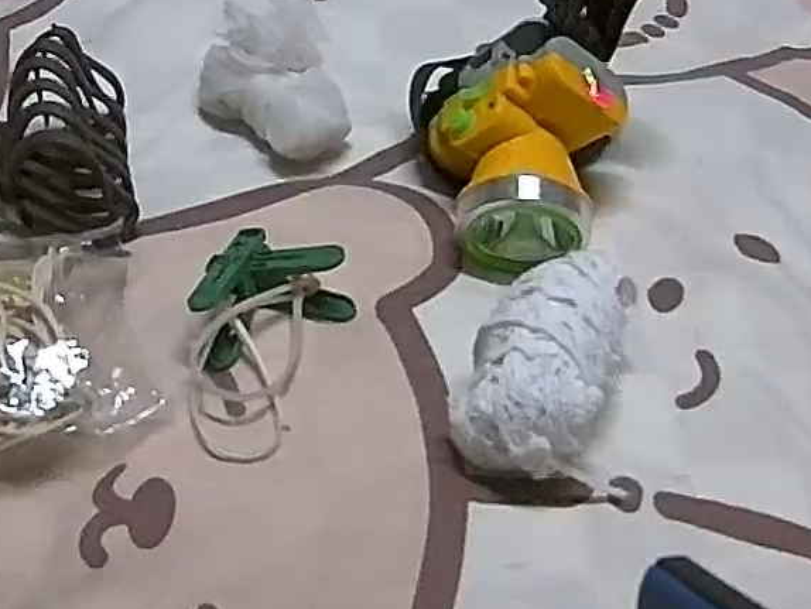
(1) If each half of the frame held a separate inventory, which half's inventory, left or right, would be missing the white yarn ball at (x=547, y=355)?
Options: left | right
Solution: left
(2) If this photo were flipped top to bottom, which half would the white yarn ball appear in, right or left?
Options: right | left
Solution: right
